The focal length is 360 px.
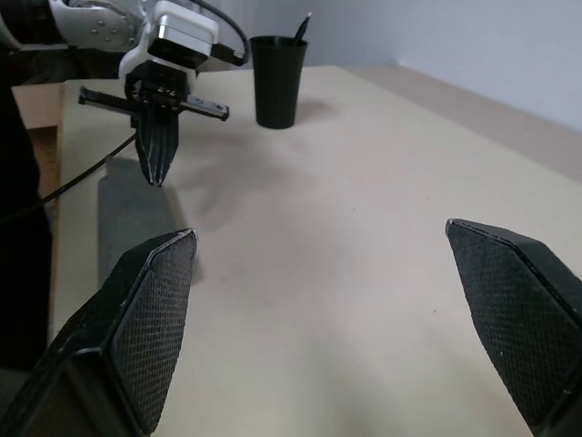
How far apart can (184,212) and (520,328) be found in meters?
0.318

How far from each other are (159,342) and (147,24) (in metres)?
0.293

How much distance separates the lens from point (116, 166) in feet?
1.122

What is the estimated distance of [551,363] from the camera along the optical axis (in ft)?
0.205

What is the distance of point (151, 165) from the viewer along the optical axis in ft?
0.913

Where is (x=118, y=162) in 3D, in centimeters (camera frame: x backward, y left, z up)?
(-34.8, 16.6, 5.2)

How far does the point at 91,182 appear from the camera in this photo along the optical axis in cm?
38.2

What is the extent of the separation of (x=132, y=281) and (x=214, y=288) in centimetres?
21.4

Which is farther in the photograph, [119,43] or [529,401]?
[119,43]

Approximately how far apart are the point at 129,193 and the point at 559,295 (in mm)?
317

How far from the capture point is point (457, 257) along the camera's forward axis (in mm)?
99

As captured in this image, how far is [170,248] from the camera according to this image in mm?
82

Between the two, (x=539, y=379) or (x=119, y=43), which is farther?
(x=119, y=43)

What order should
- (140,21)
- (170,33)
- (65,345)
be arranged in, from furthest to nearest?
(140,21) → (170,33) → (65,345)

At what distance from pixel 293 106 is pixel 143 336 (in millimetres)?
497

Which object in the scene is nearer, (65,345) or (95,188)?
(65,345)

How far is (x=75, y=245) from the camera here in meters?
0.306

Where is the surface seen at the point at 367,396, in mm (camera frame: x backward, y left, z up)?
(-206, -45, -105)

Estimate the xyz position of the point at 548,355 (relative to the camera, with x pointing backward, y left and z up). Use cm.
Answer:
(-6.3, -4.6, -2.5)

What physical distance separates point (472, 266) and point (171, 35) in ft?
0.851

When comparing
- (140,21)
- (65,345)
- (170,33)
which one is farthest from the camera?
(140,21)

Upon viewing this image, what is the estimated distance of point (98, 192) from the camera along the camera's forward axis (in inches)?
12.76

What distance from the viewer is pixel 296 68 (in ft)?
1.616
